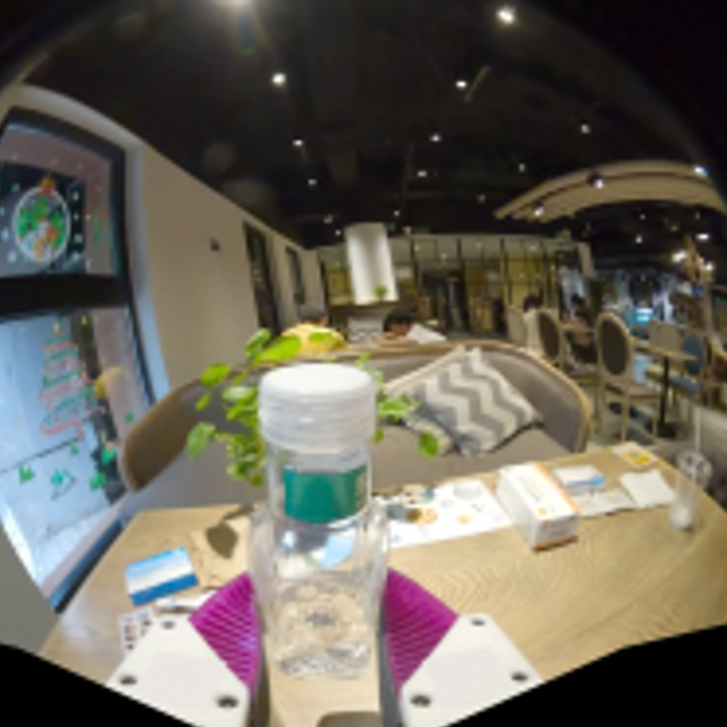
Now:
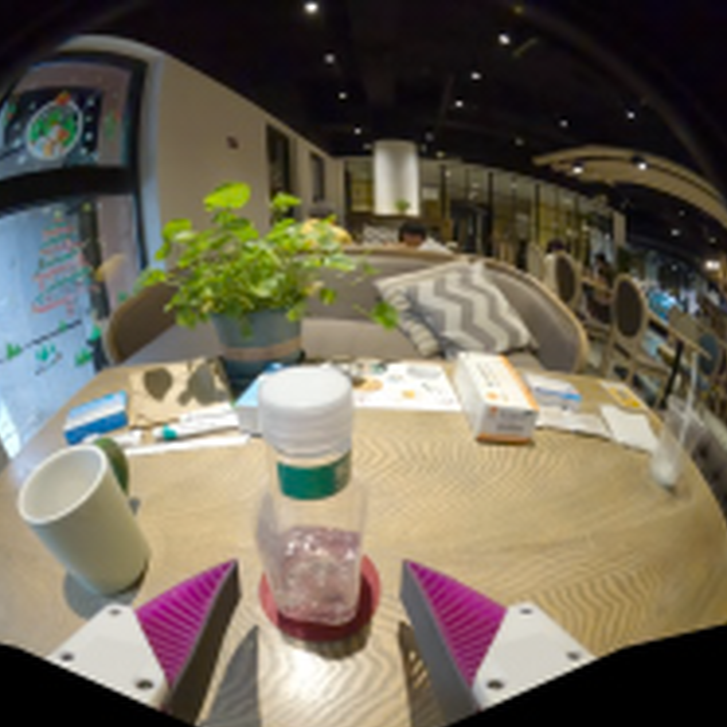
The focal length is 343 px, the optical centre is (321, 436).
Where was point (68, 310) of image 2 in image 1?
[77, 431]
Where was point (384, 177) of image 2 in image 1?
[360, 264]
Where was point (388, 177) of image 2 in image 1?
[363, 263]
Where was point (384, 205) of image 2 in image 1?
[363, 293]
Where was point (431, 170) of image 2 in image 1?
[402, 247]
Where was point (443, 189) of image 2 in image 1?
[415, 265]
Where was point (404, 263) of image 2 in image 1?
[405, 362]
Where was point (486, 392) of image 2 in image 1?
[537, 509]
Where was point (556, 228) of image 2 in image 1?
[527, 279]
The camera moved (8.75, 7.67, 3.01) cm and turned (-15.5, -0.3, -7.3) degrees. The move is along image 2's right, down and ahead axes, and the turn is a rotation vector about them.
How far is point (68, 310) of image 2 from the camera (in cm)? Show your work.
Same point in image 1: (77, 431)
Lens distortion: too large to triangulate
Depth by eye ≈ 102.7 cm
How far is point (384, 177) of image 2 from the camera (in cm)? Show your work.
Same point in image 1: (360, 264)
Lens distortion: too large to triangulate
Depth by eye ≈ 372.8 cm
